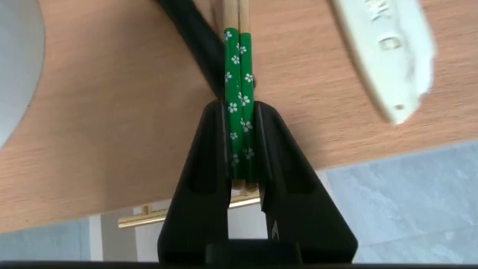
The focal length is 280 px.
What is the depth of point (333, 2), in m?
0.176
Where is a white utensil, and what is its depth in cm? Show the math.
Pixel: (380, 34)
Opposite edges: (349, 49), (426, 19)
Span in pixels = √((426 - 349)² + (49 - 19)²) = 83 px
True span ≈ 5.2 cm
Depth = focal length × true span / span in pixels = 280 × 5.2 / 83 = 17.5 cm
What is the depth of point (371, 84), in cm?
15.4
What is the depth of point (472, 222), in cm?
77.8
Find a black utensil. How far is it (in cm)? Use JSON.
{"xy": [172, 8], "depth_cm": 16.6}
